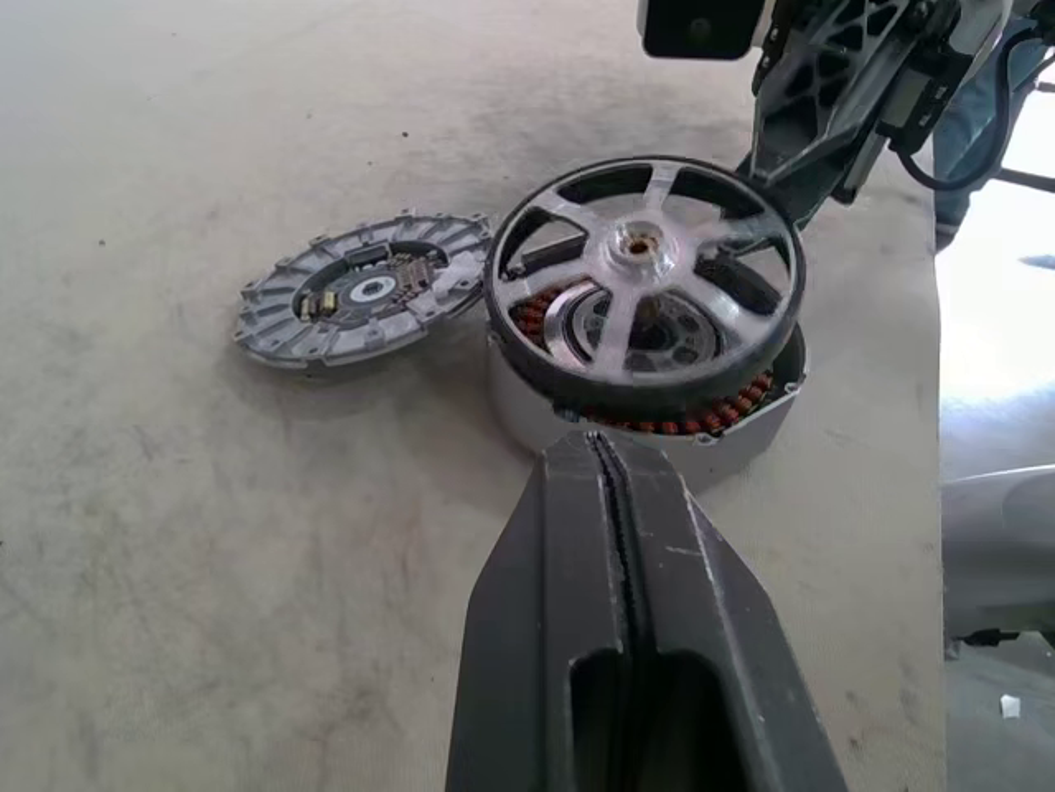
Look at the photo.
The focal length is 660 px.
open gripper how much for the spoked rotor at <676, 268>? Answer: about 7.8cm
